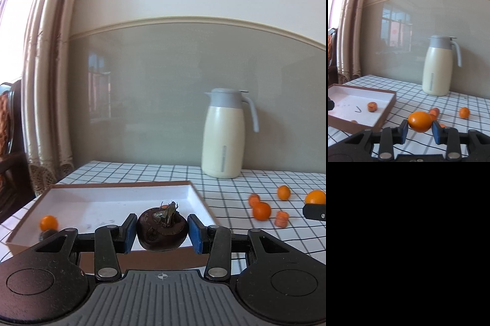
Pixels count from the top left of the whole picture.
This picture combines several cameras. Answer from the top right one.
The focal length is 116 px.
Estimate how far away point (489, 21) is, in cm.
42.3
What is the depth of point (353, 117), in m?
0.327
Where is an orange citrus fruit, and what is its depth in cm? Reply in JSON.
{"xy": [421, 121], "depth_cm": 13.6}
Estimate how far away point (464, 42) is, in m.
0.518
